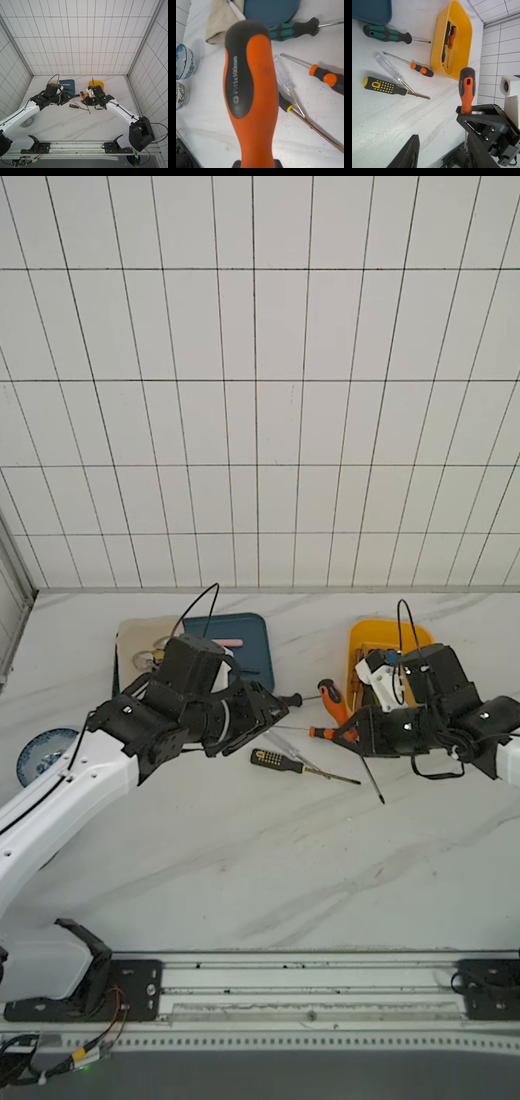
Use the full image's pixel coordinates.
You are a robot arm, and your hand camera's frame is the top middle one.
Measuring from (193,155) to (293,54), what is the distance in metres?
0.443

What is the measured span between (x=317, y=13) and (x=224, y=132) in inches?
13.11

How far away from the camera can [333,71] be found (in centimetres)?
20.9

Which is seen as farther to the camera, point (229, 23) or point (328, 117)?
point (229, 23)

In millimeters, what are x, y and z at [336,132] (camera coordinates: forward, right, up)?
(194, 118, -70)

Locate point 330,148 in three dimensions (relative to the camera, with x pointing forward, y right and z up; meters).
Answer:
(0.196, 0.110, -0.095)

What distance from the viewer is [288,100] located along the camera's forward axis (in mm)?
246

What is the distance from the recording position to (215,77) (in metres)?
0.401

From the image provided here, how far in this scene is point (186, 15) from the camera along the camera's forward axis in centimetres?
61.8

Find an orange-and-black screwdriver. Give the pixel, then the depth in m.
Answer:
(249,75), 0.064 m

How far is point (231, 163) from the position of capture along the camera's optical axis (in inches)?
12.29

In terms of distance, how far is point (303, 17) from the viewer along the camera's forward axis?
25.4 cm

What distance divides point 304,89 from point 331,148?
0.098 metres

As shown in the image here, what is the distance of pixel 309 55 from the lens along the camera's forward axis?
0.773 ft

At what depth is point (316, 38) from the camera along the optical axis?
0.764 ft

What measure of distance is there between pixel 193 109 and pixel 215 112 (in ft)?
0.438

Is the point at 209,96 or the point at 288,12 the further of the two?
the point at 209,96

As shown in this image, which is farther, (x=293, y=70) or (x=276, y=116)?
(x=293, y=70)
